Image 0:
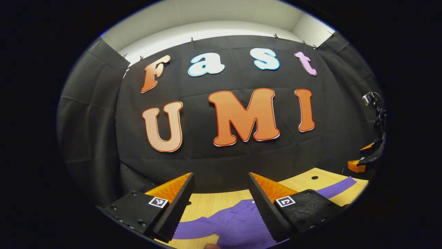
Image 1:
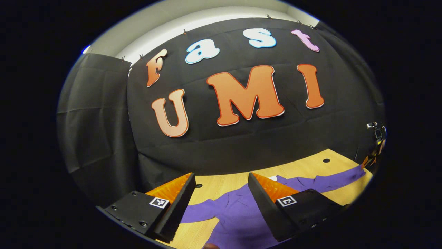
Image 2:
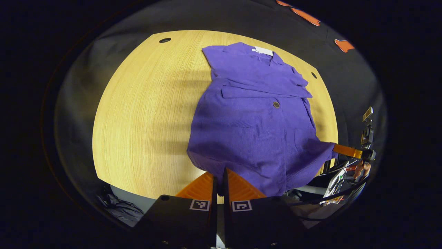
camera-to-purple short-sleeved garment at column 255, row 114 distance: 11.2 inches
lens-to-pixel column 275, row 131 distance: 11.1 inches
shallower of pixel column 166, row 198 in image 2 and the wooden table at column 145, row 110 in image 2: Pixel column 166, row 198 in image 2
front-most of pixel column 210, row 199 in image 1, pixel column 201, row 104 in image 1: Pixel column 210, row 199 in image 1
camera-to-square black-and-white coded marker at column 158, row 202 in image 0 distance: 2.3 inches
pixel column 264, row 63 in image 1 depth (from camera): 19.3 inches
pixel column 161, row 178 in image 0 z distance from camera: 24.6 inches
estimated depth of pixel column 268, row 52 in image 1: 18.4 inches
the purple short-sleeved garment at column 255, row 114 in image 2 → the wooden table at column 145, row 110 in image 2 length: 12.0 inches
